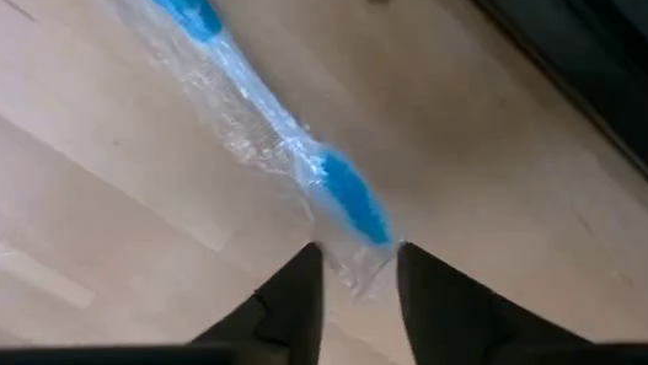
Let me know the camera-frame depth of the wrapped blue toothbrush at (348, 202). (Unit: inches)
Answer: approx. 4.3 inches
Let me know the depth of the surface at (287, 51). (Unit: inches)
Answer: approx. 3.8 inches
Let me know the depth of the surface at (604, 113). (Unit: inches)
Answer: approx. 3.5 inches
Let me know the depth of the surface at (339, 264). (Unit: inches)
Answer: approx. 4.9 inches
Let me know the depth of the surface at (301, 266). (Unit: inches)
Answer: approx. 3.4 inches
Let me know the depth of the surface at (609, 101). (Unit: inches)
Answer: approx. 3.4 inches
